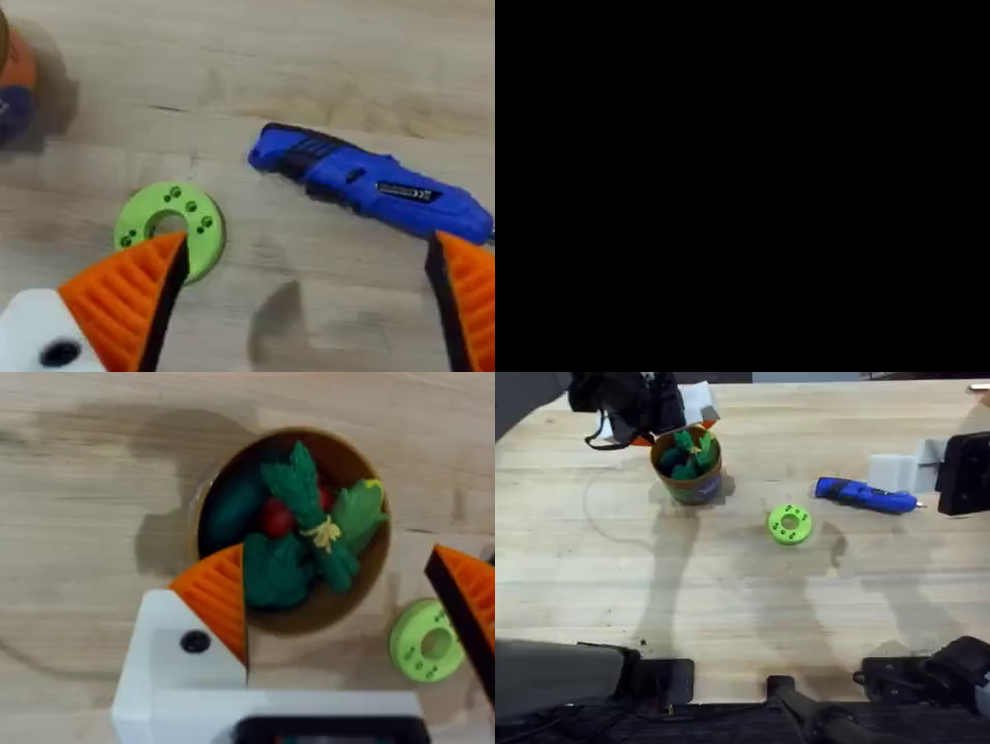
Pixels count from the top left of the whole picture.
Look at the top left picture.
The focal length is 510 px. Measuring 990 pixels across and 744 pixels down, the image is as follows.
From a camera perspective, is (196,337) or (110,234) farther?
(110,234)

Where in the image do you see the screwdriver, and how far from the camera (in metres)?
(371, 190), 0.394 metres

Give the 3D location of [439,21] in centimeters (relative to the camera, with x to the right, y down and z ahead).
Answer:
(17.9, -15.3, 46.8)

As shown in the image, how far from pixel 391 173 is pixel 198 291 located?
0.184m

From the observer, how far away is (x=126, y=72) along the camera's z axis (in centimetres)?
48.8

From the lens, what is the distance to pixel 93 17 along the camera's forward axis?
508 mm

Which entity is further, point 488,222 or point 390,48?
point 390,48

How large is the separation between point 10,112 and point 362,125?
0.299 meters

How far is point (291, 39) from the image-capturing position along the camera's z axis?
47.9 centimetres

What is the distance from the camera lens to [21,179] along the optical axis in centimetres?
47.1

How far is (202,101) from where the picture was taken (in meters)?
0.472

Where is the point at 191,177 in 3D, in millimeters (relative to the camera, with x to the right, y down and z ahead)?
(-48, -7, 453)

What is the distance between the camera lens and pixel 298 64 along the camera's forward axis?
1.546 feet

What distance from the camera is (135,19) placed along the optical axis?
503 mm

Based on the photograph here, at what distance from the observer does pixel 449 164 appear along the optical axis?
430 millimetres

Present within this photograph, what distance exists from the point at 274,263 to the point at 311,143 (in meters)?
0.104

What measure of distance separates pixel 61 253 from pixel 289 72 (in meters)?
0.254
